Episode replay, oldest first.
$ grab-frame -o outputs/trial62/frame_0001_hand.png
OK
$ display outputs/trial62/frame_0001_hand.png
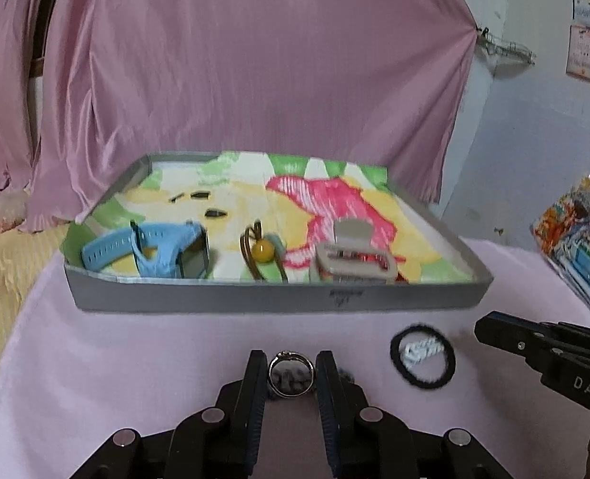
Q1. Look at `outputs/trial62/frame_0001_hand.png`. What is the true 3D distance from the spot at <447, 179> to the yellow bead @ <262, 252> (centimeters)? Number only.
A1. 137.6

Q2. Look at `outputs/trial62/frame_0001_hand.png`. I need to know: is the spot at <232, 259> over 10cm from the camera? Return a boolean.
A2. True

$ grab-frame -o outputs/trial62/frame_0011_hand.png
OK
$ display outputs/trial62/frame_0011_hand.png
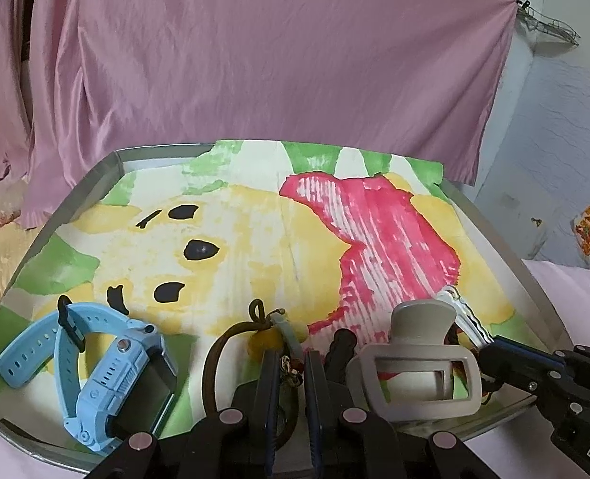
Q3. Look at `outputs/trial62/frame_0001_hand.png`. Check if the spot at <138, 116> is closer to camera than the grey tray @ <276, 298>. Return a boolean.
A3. False

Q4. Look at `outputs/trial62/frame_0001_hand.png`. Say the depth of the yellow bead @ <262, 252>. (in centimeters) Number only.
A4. 22.1

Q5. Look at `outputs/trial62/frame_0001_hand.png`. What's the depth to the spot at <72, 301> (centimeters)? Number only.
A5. 15.7

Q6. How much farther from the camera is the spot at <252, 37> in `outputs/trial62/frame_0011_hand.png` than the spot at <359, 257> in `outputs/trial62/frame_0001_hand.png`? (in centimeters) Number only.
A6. 44.3

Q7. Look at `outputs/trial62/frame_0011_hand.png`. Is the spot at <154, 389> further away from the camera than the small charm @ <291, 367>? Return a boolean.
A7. False

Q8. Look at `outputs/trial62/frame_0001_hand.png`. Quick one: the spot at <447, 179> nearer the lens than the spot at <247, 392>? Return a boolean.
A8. False

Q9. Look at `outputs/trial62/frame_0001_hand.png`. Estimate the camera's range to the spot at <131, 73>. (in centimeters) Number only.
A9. 68.5

